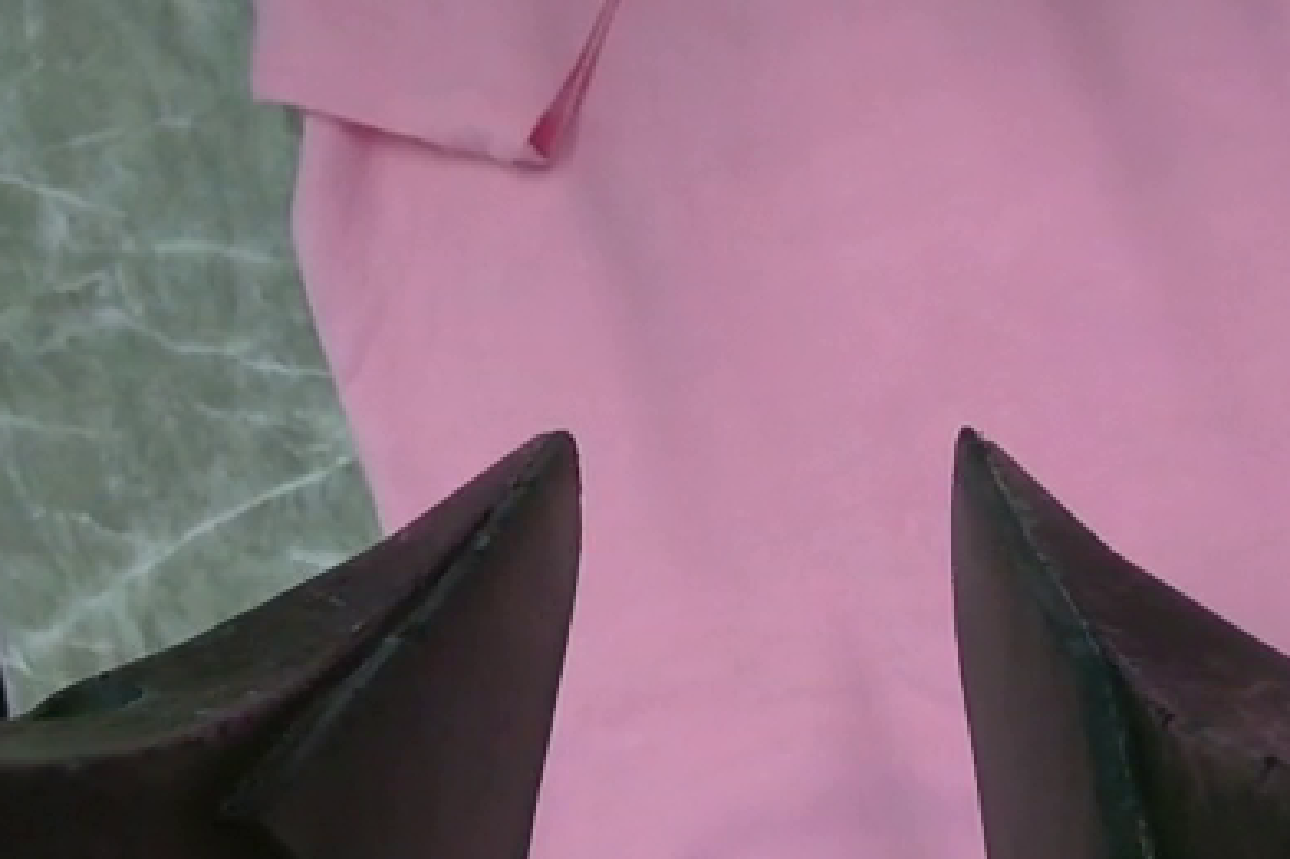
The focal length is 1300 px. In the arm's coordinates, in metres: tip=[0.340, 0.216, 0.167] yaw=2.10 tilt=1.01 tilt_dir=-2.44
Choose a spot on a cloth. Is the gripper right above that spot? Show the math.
Cloth: pixel (1186, 11)
Spot straight below the gripper: (969, 463)
Error right in the picture ≈ 0.051 m
Error up in the picture ≈ 0.100 m
Picture right, in the arm's axes = (cos(yaw), sin(yaw)) = (cos(2.10), sin(2.10)) = (-0.505, 0.863)
Picture up, in the arm's axes = (-sin(yaw), cos(yaw)) = (-0.863, -0.505)
Move = error right × picture right + error up × picture up = 0.051 × (-0.505, 0.863) + 0.100 × (-0.863, -0.505) = (-0.112, -0.006) m
Target = tip + move = (0.340, 0.216) + (-0.112, -0.006) = (0.228, 0.210) m
Distance to move = √((-0.112)² + (-0.006)²) = 0.112 m
Lined up (within 0.02 m)? 0.112 ≥ 0.02, so no
